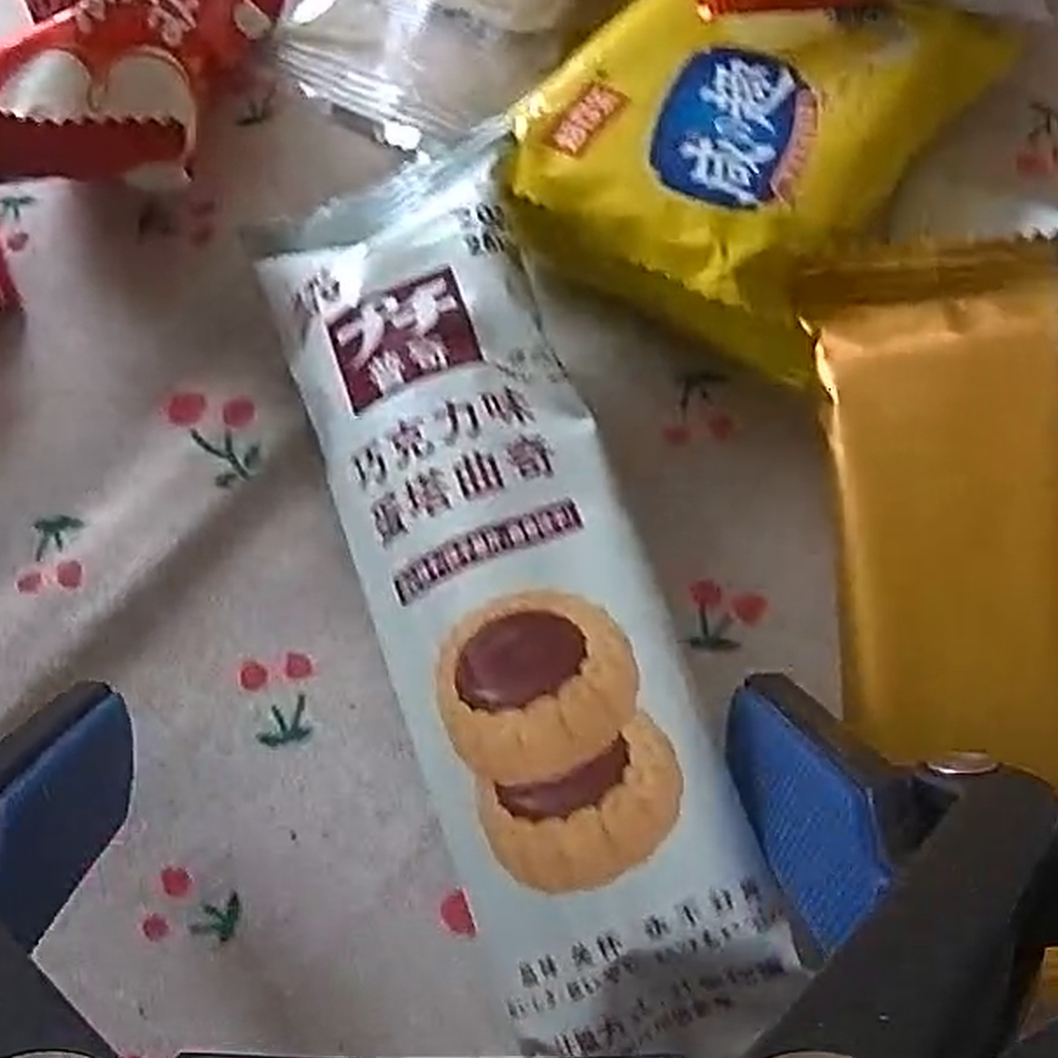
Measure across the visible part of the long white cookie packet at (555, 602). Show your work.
Physical size ≈ 3.4 cm
Edges: (383, 663), (650, 570)
Size in the image = √((650 − 383)² + (663 − 570)²) = 283 px
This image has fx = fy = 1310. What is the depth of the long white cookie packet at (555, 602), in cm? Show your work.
Depth = focal length × physical size ÷ size in the image = 1310 × 3.4 ÷ 283 = 15.7 cm
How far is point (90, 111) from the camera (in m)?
0.18
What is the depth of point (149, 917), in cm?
15.8
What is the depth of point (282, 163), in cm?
21.3
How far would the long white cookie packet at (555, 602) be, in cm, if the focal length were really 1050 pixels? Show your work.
Depth = focal length × physical size ÷ size in the image = 1050 × 3.4 ÷ 283 = 12.6 cm
